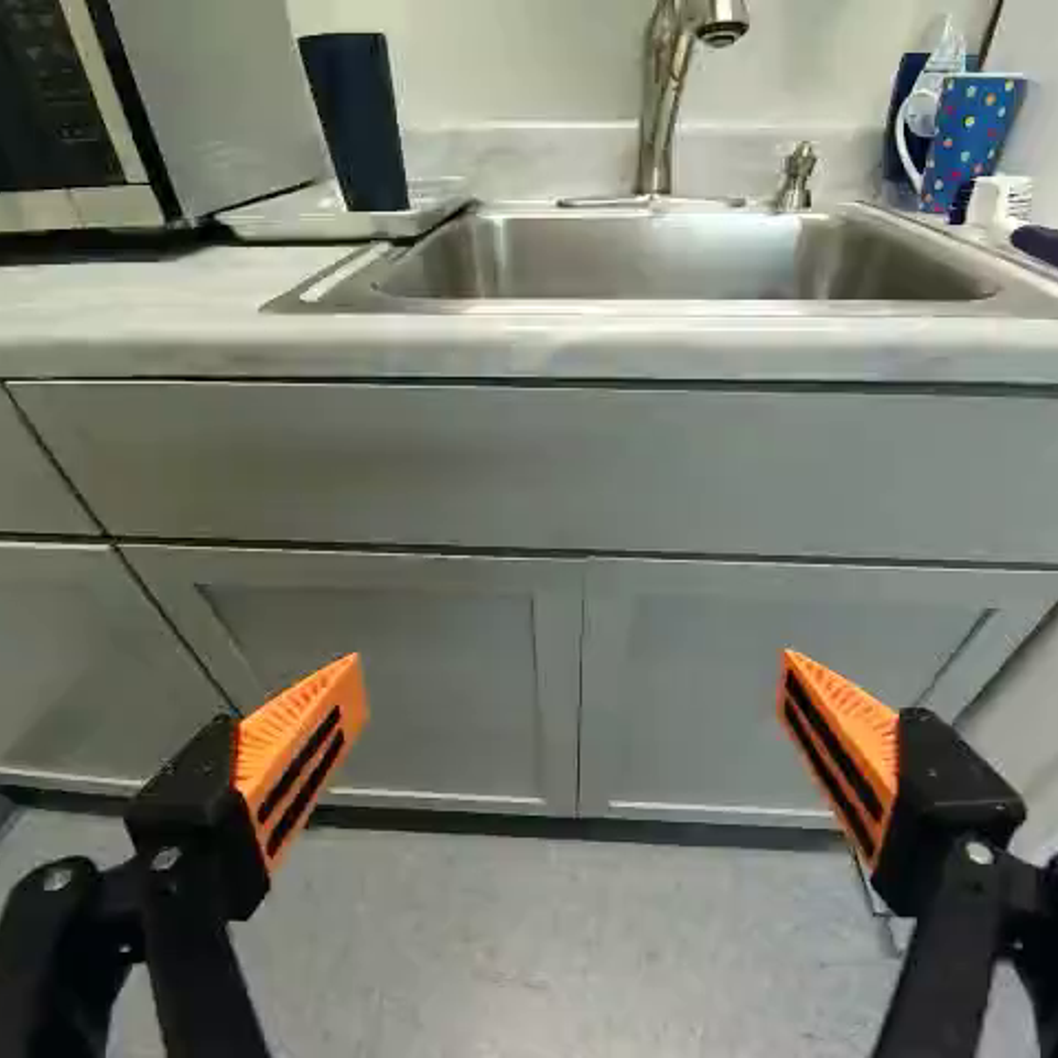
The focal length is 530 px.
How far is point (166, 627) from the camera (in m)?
0.61
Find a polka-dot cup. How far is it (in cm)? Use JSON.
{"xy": [979, 104], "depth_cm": 57.4}
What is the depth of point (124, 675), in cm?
65.7
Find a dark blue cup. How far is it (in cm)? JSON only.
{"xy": [349, 65], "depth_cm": 49.6}
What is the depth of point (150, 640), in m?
0.62
